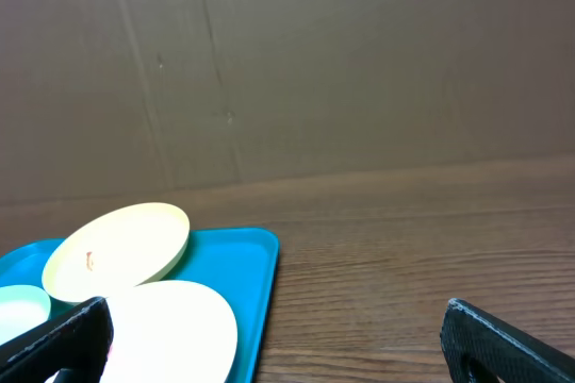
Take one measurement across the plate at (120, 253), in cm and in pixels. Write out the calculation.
True span ≈ 18.1 cm
Opposite edges: (42, 277), (188, 227)
Span in pixels = √((188 - 42)² + (277 - 227)²) = 154 px
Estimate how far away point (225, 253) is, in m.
0.445
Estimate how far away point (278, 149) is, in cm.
61.0
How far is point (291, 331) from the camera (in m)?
0.319
